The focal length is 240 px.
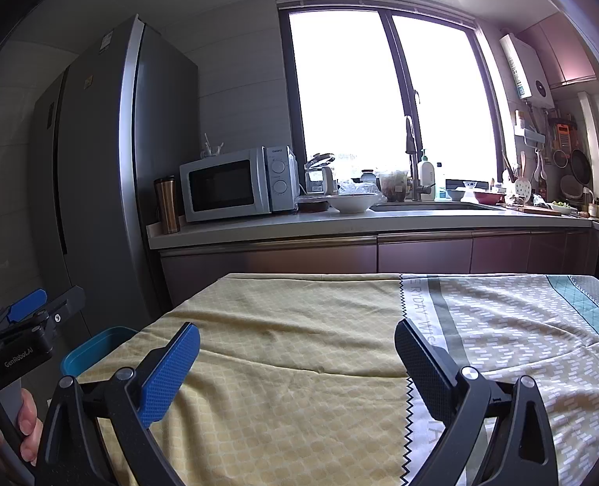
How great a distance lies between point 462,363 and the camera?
0.631 feet

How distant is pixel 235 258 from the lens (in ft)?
2.349

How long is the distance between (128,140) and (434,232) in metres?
1.038

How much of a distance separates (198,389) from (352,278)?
1.077 feet

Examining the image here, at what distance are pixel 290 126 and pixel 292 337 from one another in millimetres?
1127

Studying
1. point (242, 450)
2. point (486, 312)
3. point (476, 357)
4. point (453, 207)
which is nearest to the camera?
point (242, 450)

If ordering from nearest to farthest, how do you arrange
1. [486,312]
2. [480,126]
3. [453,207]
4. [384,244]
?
[486,312] → [384,244] → [453,207] → [480,126]

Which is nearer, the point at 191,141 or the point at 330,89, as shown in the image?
the point at 191,141

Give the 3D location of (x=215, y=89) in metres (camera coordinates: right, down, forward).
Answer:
(-0.465, -0.872, 1.101)

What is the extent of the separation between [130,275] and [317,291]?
65.4 cm

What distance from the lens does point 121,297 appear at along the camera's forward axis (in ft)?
2.276

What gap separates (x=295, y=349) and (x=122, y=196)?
0.720 metres

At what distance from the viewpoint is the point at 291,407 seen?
18.1 centimetres

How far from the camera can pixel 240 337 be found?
29.8cm

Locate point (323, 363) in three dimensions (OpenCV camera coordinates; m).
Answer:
(0.027, 0.131, 0.237)

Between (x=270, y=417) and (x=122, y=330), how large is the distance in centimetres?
42.9

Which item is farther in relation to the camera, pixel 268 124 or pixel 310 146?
pixel 310 146

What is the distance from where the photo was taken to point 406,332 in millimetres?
96

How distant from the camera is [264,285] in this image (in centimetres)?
45.6

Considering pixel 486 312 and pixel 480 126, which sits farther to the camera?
pixel 480 126

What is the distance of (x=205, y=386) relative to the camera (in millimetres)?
204

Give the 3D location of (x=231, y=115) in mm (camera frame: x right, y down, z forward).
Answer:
(-364, -695, 1140)

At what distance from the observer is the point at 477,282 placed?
34.2 cm
